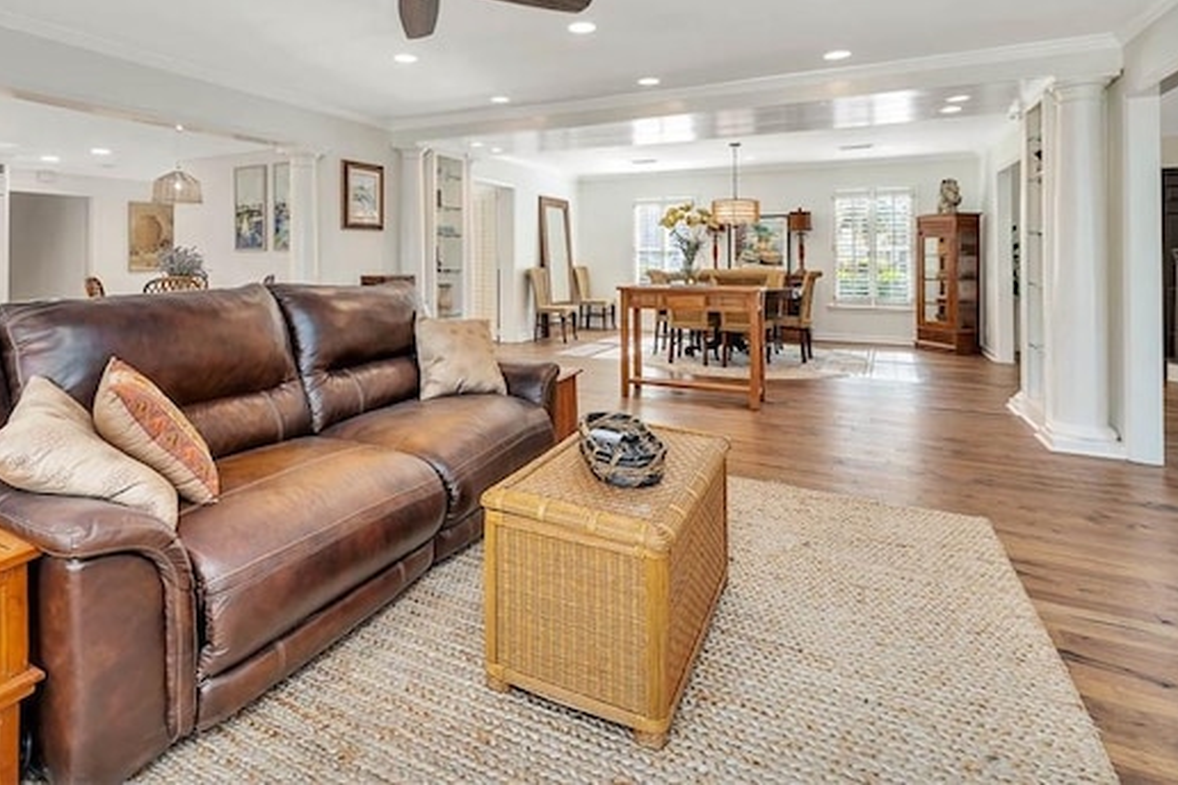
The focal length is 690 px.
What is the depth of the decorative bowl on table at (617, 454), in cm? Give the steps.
Edges: (580, 449), (667, 449)
True size ≈ 24.2 cm
Size in the image = 667 − 580 = 87 px
Depth = focal length × true size ÷ size in the image = 690 × 24.2 ÷ 87 = 191.9 cm
